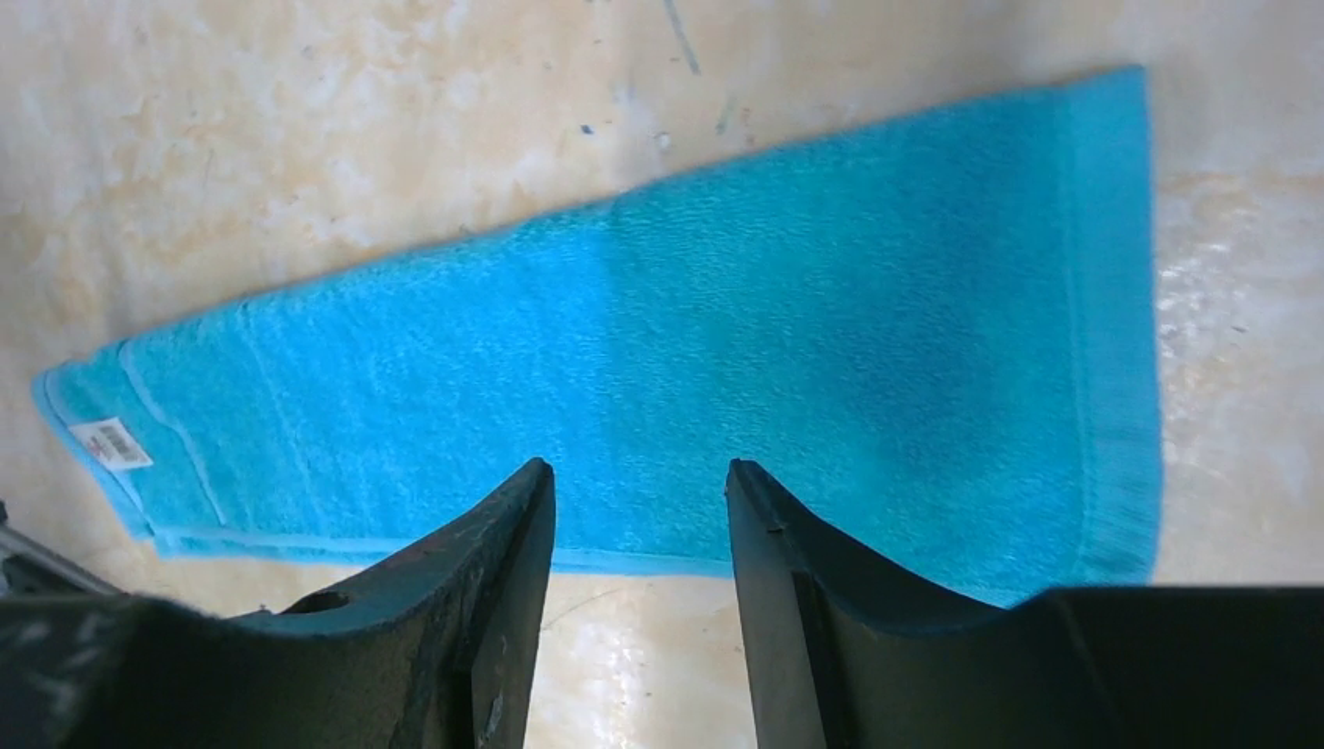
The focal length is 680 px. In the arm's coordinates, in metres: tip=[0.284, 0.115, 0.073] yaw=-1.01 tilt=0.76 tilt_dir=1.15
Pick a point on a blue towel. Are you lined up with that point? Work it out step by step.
Blue towel: pixel (848, 311)
Where the gripper would land, going straight down: (735, 407)
Gap right in the image ≈ 0.029 m
Gap up in the image ≈ 0.030 m
Image right, in the arm's axes = (cos(yaw), sin(yaw)) = (cos(-1.01), sin(-1.01)) = (0.532, -0.847)
Image up, in the arm's axes = (-sin(yaw), cos(yaw)) = (0.847, 0.532)
Move = gap right × image right + gap up × image up = 0.029 × (0.532, -0.847) + 0.030 × (0.847, 0.532) = (0.041, -0.009) m
Goal = tip + move = (0.284, 0.115) + (0.041, -0.009) = (0.325, 0.106) m
Distance to move = √(0.041² + (-0.009)²) = 0.042 m
Lined up (within 0.02 m)? 0.042 ≥ 0.02, so no
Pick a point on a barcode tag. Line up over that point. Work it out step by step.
Barcode tag: pixel (103, 436)
Where the gripper would land, going straight down: (735, 407)
Gap right in the image ≈ -0.364 m
Gap up in the image ≈ -0.069 m
Image right, in the arm's axes = (cos(yaw), sin(yaw)) = (cos(-1.01), sin(-1.01)) = (0.532, -0.847)
Image up, in the arm's axes = (-sin(yaw), cos(yaw)) = (0.847, 0.532)
Move = gap right × image right + gap up × image up = -0.364 × (0.532, -0.847) + (-0.069) × (0.847, 0.532) = (-0.252, 0.272) m
Goal = tip + move = (0.284, 0.115) + (-0.252, 0.272) = (0.032, 0.387) m
Distance to move = √((-0.252)² + 0.272²) = 0.371 m
Lined up to begin with (within 0.02 m)? 0.371 ≥ 0.02, so no
